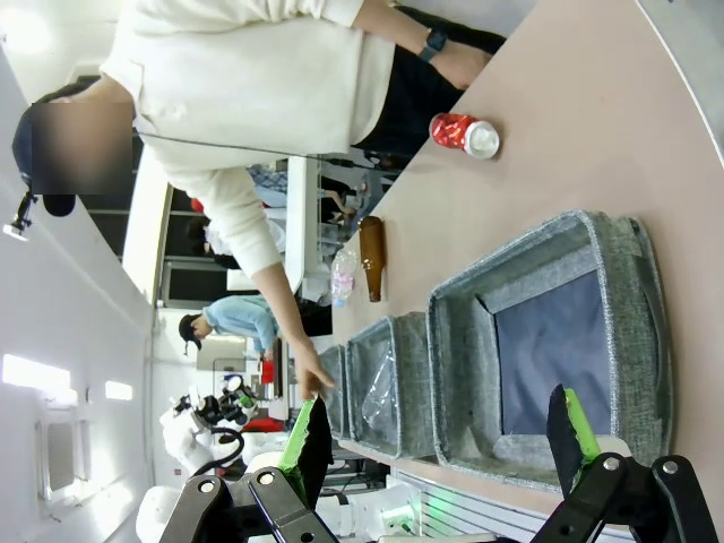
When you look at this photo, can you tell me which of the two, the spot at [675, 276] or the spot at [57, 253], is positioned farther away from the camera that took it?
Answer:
The spot at [57, 253] is further.
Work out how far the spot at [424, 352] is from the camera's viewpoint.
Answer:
I'd estimate 0.587m.
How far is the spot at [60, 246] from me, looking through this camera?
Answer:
Depth: 2.526m.
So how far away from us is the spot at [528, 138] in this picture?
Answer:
Its depth is about 0.441m.
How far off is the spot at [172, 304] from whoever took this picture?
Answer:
About 5.678m from the camera.
